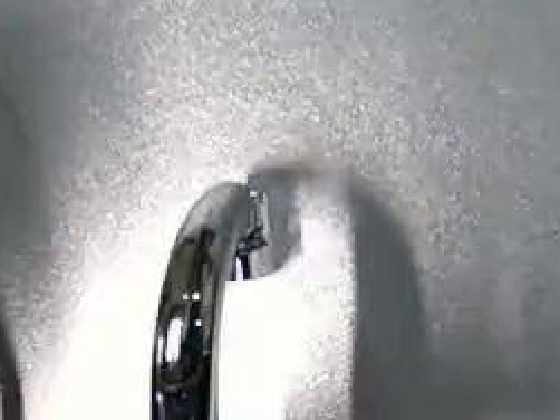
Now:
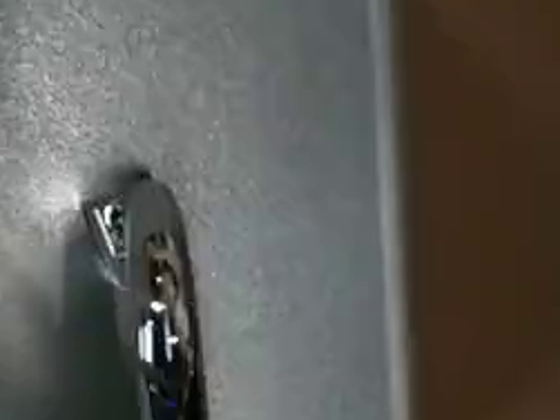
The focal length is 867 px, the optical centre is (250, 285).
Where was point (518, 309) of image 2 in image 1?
out of view
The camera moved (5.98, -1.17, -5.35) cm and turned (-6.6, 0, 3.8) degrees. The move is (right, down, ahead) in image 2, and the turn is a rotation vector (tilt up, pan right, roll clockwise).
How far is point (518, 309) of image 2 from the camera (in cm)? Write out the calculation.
In image 1: out of view, so can't triangulate
Depth ~ 35.8 cm
